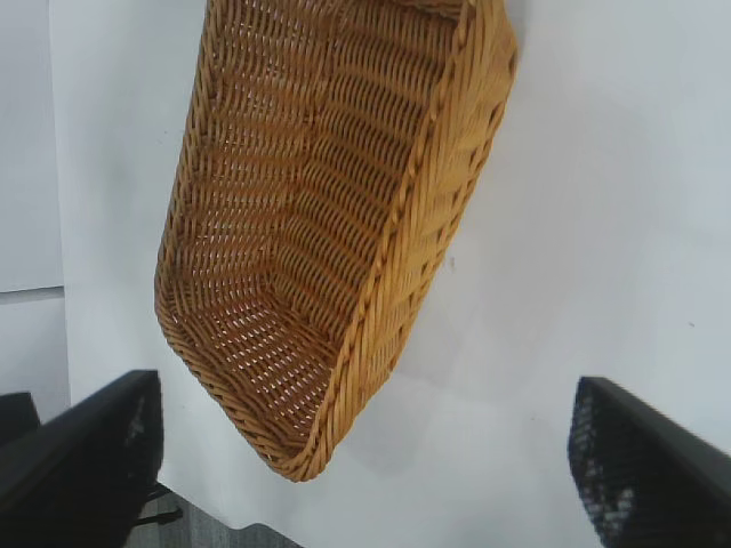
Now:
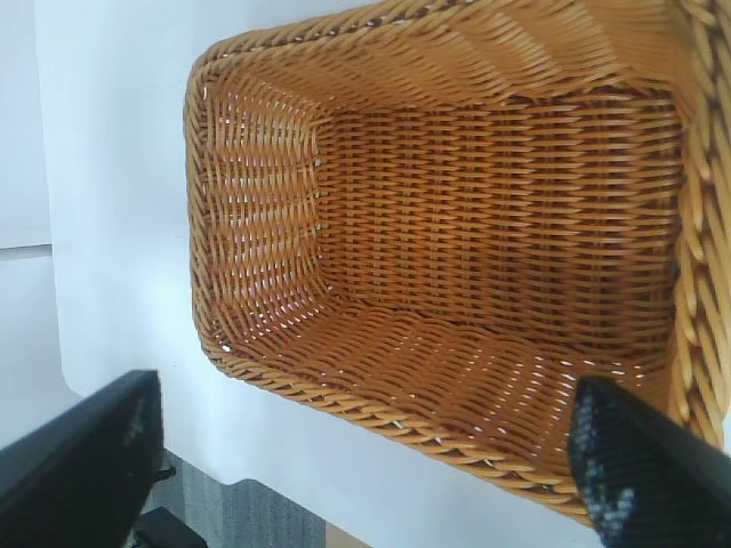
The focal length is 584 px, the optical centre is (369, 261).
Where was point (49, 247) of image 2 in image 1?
[61, 288]
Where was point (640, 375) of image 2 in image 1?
hidden
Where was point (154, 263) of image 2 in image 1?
hidden
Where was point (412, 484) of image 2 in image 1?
[423, 530]
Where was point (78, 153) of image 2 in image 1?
[91, 194]
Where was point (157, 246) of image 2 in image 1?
hidden
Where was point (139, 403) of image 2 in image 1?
on the gripper
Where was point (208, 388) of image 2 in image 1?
[216, 429]
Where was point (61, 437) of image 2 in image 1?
on the gripper
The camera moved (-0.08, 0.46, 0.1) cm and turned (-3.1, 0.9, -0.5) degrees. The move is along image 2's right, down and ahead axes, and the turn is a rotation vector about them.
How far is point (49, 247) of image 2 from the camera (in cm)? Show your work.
Match in image 1: (61, 288)
Lens distortion: small
With the camera's turn undone = (61, 288) rotated by (3.1, -0.9, 0.5) degrees = (49, 254)
Parallax in y = 254 - 247 = 7 px, too small to triangulate
Estimated depth: about 69.0 cm
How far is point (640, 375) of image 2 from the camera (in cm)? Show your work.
Match in image 1: hidden, so can't triangulate
Estimated depth: about 26.1 cm
